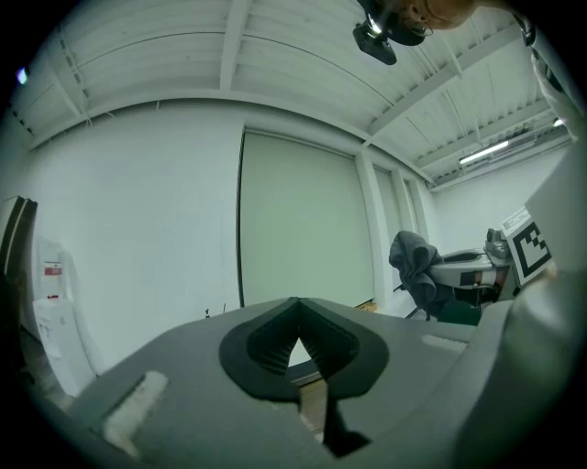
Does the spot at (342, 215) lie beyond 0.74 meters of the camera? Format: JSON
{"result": true}
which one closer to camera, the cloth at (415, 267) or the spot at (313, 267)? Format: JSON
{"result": "cloth at (415, 267)"}
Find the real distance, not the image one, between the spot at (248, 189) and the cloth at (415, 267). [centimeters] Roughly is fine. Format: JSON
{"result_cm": 123}
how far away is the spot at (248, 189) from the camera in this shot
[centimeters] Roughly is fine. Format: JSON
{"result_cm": 116}
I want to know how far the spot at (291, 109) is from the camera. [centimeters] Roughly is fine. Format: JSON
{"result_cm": 113}
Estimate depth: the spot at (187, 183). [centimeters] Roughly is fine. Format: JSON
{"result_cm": 81}
